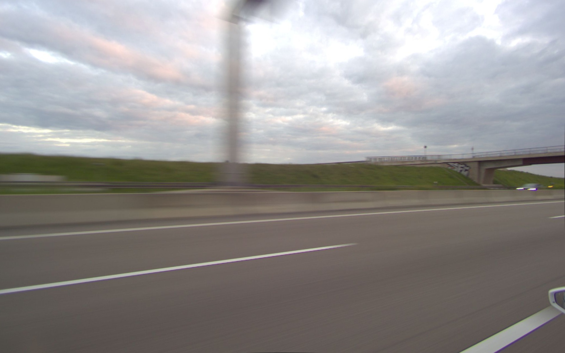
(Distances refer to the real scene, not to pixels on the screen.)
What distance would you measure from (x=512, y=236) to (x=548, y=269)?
3033mm

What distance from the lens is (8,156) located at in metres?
26.0

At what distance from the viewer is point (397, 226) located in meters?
9.06

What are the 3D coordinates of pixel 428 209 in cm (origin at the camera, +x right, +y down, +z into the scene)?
(696, 142, 1406)

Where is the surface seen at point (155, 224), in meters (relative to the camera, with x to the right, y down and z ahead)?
(-3.70, 1.26, 8.30)

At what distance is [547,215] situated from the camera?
1286 centimetres

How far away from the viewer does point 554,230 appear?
353 inches

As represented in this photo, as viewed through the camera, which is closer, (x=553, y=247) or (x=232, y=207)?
(x=553, y=247)

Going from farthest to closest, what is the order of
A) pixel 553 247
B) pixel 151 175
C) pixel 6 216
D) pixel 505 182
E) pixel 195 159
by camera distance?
pixel 505 182 → pixel 195 159 → pixel 151 175 → pixel 6 216 → pixel 553 247

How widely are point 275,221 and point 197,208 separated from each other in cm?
263

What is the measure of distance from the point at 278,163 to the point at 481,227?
33130 mm

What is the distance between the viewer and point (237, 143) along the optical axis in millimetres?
11340

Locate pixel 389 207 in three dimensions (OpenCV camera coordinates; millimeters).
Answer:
(5134, 1347, 14152)

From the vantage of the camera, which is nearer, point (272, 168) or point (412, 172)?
point (272, 168)

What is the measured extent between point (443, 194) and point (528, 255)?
11822 mm

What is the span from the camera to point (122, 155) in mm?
31657

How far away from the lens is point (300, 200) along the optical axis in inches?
463

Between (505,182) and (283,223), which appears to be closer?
(283,223)

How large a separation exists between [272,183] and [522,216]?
26467 mm

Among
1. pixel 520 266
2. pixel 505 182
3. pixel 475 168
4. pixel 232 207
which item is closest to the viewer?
pixel 520 266

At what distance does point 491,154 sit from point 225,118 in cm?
6712

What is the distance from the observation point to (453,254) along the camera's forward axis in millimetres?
5839

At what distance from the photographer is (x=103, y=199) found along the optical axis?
8.31 m
